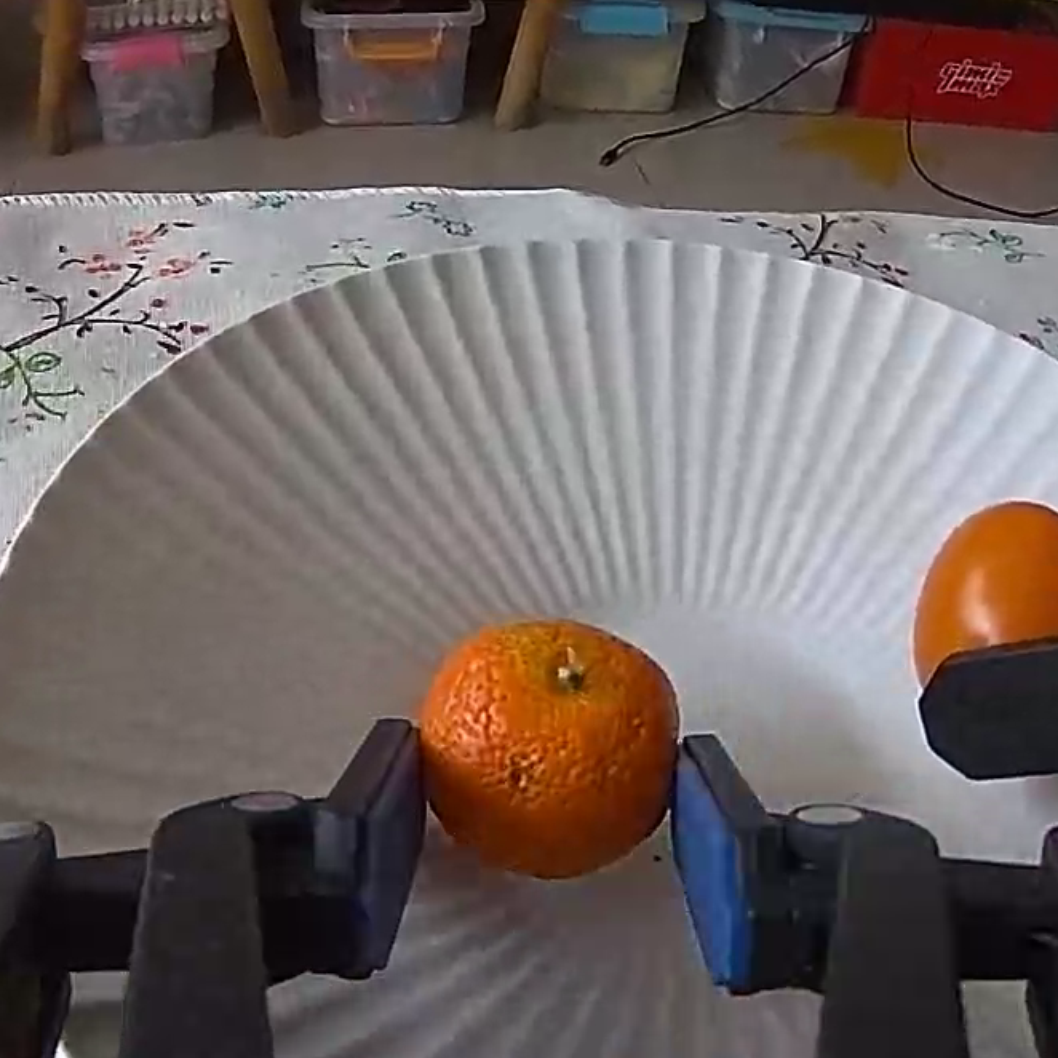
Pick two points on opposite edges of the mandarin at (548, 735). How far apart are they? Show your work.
Real span: about 3.5 cm
Edges: (548, 619), (548, 879)
Apparent span = 879 - 619 = 260 px
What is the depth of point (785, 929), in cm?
10.3
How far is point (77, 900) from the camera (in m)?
0.092
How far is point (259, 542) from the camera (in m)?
0.190
